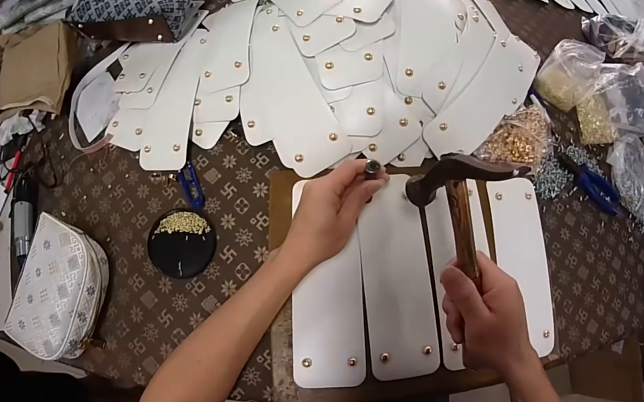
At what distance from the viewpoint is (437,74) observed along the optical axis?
44.0 cm

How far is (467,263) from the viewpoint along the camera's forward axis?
0.298 metres

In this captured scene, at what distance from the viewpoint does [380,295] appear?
41.9cm

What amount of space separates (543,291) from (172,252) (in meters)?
0.522

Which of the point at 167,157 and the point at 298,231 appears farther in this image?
the point at 167,157

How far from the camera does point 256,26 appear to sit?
0.513 metres

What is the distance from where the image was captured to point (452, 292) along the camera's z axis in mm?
291

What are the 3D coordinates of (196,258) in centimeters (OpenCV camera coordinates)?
(-17.0, 8.0, 44.5)

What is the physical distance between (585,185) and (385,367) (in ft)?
1.488

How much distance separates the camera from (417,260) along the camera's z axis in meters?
0.434

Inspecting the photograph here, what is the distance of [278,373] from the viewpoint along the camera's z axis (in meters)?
0.387

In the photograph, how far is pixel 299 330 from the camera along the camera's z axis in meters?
0.404

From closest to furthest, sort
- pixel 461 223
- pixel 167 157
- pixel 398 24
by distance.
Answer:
pixel 461 223 < pixel 398 24 < pixel 167 157

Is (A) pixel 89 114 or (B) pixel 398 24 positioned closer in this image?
(B) pixel 398 24

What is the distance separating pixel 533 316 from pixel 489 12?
1.963 ft

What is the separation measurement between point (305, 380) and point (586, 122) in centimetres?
66.2

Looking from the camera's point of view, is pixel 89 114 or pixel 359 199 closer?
pixel 359 199

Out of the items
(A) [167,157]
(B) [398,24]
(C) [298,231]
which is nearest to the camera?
(C) [298,231]

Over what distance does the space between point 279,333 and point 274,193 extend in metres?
0.189

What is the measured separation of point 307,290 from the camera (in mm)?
424

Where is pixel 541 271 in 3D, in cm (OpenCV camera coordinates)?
(31.0, 10.6, 41.3)

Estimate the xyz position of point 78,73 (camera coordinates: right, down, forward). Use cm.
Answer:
(-49.3, -24.3, 53.4)

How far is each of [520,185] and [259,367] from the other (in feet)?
1.471
